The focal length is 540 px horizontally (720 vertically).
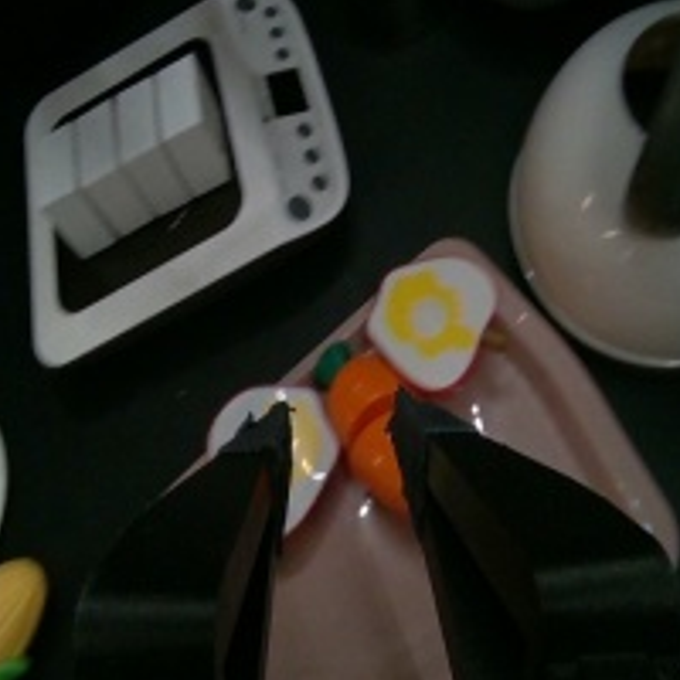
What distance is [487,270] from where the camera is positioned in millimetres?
254

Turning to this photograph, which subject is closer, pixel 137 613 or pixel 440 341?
pixel 137 613

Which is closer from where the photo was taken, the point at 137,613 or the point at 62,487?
the point at 137,613

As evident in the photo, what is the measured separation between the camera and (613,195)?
0.21m

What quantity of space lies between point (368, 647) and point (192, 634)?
16.9cm

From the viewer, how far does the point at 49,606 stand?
25.4 cm

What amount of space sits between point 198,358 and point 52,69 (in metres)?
0.24

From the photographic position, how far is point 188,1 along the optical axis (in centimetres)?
39.3

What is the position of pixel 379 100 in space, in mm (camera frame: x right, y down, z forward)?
(23, -108, 324)

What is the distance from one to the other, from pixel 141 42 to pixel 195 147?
108 millimetres

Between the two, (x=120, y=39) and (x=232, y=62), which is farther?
(x=120, y=39)

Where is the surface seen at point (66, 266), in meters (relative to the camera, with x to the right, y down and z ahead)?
(-0.148, -0.030, 0.283)

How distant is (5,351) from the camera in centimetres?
31.6

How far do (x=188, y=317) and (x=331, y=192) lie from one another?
0.316 feet

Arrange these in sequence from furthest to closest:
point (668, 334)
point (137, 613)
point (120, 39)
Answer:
point (120, 39)
point (668, 334)
point (137, 613)

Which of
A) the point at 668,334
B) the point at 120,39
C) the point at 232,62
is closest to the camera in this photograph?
the point at 668,334

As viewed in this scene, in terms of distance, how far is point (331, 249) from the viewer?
29.4 centimetres

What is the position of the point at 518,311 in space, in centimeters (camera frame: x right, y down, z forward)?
(8.0, -1.0, 24.2)

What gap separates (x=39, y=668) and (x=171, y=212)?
0.18m

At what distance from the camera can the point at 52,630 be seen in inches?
9.84

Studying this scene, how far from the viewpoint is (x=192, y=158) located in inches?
10.34

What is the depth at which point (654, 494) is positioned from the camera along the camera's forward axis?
210 millimetres
